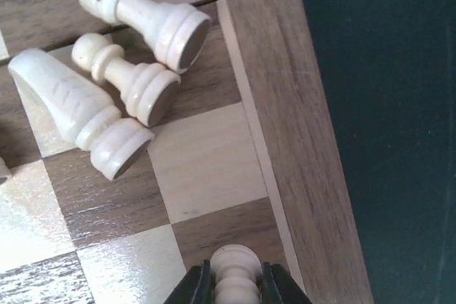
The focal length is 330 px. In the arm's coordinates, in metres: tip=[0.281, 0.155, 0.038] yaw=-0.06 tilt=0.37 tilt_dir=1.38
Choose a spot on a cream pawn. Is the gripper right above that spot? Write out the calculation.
Cream pawn: at (238, 295)
Where the gripper would land: (237, 282)
Offset right in the image ≈ 0.000 m
Offset up in the image ≈ 0.003 m
Image right, in the arm's axes = (cos(yaw), sin(yaw)) = (cos(-0.06), sin(-0.06)) = (0.998, -0.060)
Image up, in the arm's axes = (-sin(yaw), cos(yaw)) = (0.060, 0.998)
Move = offset right × image right + offset up × image up = 0.000 × (0.998, -0.060) + 0.003 × (0.060, 0.998) = (0.000, 0.003) m
Goal = tip + move = (0.281, 0.155) + (0.000, 0.003) = (0.281, 0.158) m
Length of the move = √(0.000² + 0.003²) = 0.003 m
Lined up (within 0.02 m)? 0.003 < 0.02, so yes
